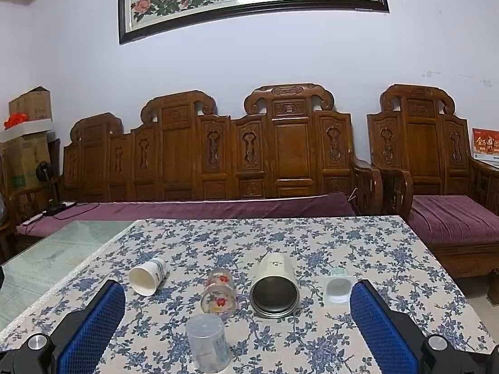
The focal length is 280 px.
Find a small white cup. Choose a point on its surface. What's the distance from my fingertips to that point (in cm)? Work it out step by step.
Where the fingertips would meet: at (239, 282), depth: about 12.9 cm
Small white cup: at (144, 277), depth: about 58.1 cm
Ahead = object depth - fingertip depth = 58.1 - 12.9 = 45.2 cm
Right of the fingertips: about -20.7 cm
Down from the fingertips: about 12.2 cm
Distance = sqrt(ahead^2 + right^2 + down^2) = sqrt(45.2^2 + (-20.7)^2 + 12.2^2) = 51.2 cm
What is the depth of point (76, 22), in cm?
165.4
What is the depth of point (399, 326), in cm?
7.7
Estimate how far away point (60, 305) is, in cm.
53.0
